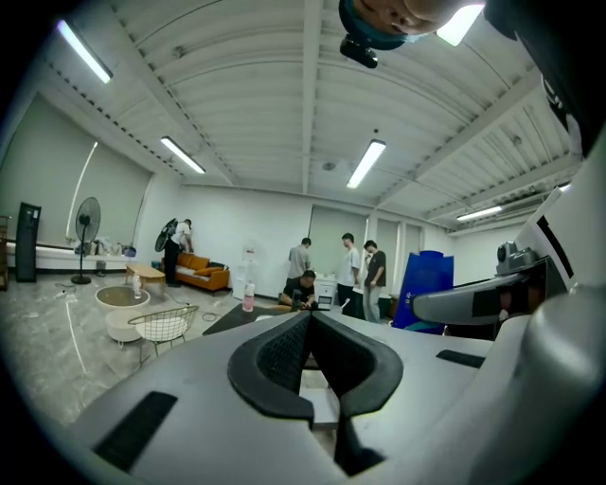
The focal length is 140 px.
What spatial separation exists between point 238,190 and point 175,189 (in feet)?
6.47

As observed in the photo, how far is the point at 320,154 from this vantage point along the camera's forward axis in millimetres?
2123

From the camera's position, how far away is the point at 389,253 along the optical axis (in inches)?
135.71

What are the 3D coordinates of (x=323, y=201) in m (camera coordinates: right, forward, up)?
(0.453, 3.498, 0.997)

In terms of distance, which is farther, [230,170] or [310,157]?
[230,170]

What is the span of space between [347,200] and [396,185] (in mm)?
1169

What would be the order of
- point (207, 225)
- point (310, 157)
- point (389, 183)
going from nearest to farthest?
point (310, 157), point (389, 183), point (207, 225)

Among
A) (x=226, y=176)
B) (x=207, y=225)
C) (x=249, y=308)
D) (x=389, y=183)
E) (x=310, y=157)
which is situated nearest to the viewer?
(x=249, y=308)

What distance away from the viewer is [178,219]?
323.0 cm

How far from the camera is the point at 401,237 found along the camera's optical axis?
341.6 centimetres

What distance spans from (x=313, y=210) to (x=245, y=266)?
207.1 cm

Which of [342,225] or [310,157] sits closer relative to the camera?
[310,157]

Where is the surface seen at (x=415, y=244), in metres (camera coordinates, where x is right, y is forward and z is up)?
(3.110, 3.469, -0.113)

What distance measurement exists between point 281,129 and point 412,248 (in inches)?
163.72

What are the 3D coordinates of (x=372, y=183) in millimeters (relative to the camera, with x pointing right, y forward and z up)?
(1379, 2660, 1184)

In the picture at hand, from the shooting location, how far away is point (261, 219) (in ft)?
11.06

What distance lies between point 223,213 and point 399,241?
4.66 m

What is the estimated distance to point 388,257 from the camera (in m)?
3.43

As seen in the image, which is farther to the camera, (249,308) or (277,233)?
(277,233)

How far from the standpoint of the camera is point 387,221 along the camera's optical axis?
3548mm

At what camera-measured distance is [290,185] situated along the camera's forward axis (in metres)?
3.29

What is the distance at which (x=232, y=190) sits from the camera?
341.7cm

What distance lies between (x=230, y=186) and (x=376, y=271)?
12.705 ft
